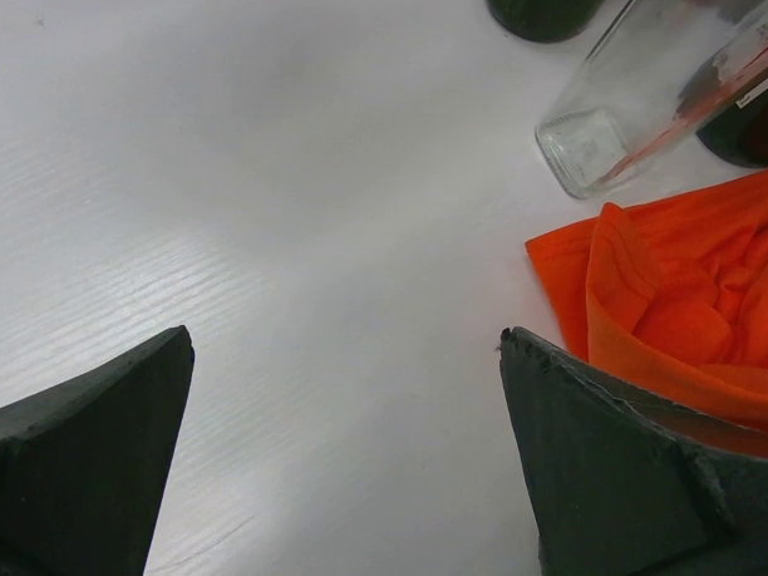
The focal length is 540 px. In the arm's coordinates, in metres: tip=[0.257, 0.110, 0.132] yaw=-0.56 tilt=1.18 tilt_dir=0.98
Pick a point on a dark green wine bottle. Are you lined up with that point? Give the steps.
Dark green wine bottle: pixel (542, 4)
Where the gripper would land, going straight down: (324, 383)
Offset right in the image ~ 0.117 m
Offset up in the image ~ 0.208 m
Image right, in the arm's axes = (cos(yaw), sin(yaw)) = (cos(-0.56), sin(-0.56)) = (0.847, -0.531)
Image up, in the arm's axes = (-sin(yaw), cos(yaw)) = (0.531, 0.847)
Move = offset right * image right + offset up * image up = 0.117 * (0.847, -0.531) + 0.208 * (0.531, 0.847) = (0.210, 0.114) m
Goal = tip + move = (0.257, 0.110) + (0.210, 0.114) = (0.467, 0.224) m
Distance to move = sqrt(0.210**2 + 0.114**2) = 0.239 m
Lined up (within 0.02 m)? 0.239 >= 0.02, so no
